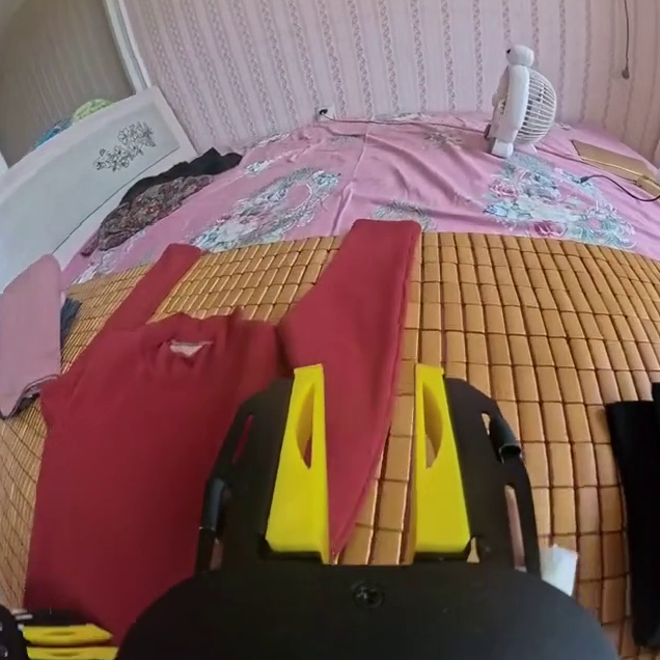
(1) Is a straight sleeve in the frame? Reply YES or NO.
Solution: YES
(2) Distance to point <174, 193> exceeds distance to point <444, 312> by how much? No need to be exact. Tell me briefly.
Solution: About 54 centimeters.
